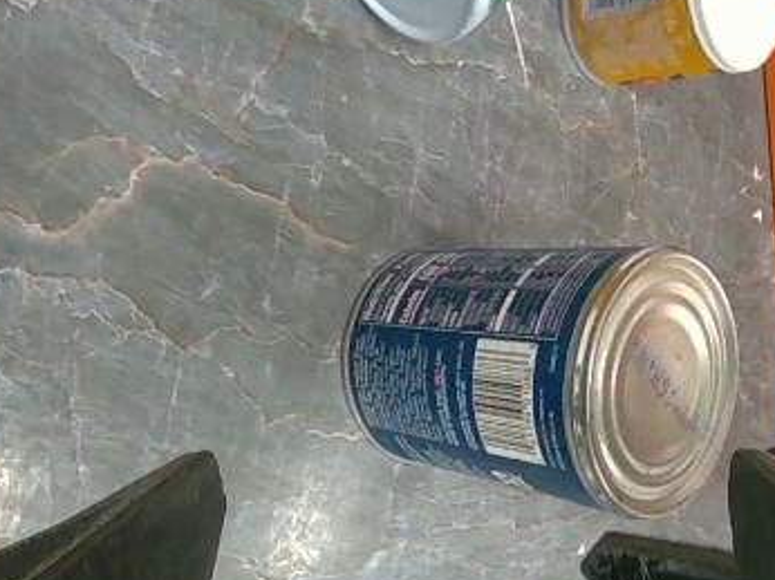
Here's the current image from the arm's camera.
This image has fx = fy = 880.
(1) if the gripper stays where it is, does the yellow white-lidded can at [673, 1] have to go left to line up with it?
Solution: Yes
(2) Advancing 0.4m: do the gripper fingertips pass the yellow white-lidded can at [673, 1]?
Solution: Yes
